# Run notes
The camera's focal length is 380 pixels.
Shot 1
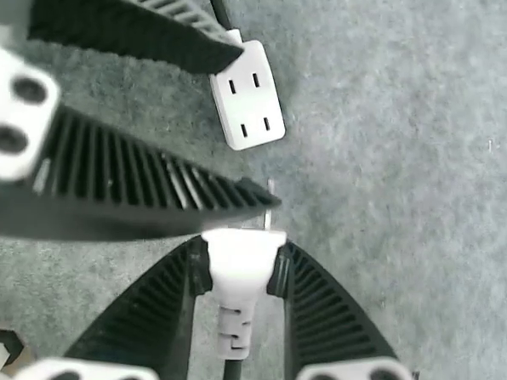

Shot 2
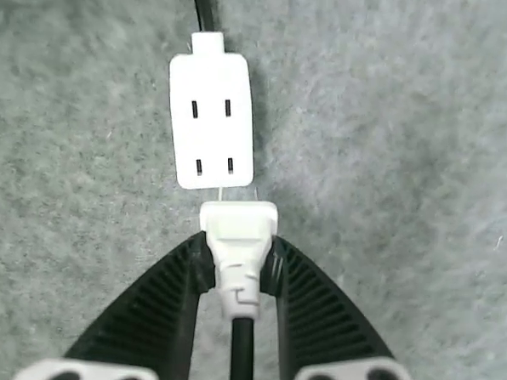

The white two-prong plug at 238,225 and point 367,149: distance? 7.6 cm.
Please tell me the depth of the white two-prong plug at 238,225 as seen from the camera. 13.2 cm.
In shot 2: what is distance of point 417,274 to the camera 20.2 cm.
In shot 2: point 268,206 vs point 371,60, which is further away Point 371,60.
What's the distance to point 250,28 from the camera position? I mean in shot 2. 14.9 cm.
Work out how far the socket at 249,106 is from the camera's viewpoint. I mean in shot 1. 20.0 cm.
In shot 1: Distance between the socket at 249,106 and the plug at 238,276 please 10.6 cm.
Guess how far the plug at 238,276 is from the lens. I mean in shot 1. 12.2 cm.
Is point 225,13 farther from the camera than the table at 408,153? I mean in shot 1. No.
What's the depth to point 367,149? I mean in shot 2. 17.2 cm.
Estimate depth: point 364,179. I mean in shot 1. 23.4 cm.
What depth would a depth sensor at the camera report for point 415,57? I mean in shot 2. 15.9 cm.
